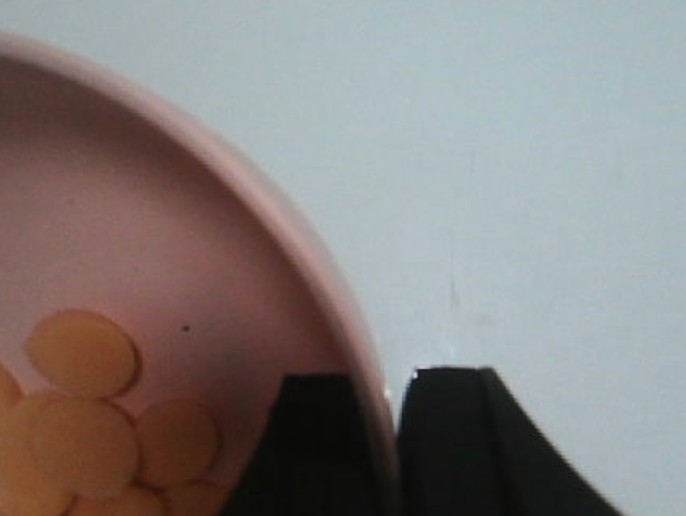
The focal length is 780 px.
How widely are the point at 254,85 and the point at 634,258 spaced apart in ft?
0.86

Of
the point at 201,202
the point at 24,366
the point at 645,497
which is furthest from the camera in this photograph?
the point at 645,497

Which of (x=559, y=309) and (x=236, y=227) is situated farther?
(x=559, y=309)

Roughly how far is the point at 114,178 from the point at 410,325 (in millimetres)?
270

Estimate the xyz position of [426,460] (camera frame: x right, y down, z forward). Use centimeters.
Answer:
(1.0, 2.5, 9.9)

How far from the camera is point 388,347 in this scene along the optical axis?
0.39 m

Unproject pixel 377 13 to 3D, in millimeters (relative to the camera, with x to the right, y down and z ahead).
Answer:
(25, -179, 569)

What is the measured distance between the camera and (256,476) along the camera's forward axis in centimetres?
9.6

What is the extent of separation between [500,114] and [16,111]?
407mm

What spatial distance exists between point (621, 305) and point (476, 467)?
333 millimetres

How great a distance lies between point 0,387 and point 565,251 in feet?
1.07

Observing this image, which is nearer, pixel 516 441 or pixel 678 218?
pixel 516 441

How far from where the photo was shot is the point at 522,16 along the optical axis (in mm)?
565

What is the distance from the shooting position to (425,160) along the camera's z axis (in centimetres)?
47.4

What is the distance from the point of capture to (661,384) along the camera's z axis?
37.7 cm

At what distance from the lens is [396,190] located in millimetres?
458

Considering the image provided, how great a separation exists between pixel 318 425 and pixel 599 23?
529 millimetres

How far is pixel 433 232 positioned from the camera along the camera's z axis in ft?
1.44

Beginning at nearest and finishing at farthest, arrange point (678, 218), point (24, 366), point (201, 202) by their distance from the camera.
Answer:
point (201, 202)
point (24, 366)
point (678, 218)

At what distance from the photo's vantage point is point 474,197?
0.46 meters

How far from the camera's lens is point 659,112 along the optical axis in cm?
49.9

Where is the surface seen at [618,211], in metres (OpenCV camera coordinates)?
(0.158, -0.027, 0.447)

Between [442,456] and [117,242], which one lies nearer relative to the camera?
[442,456]
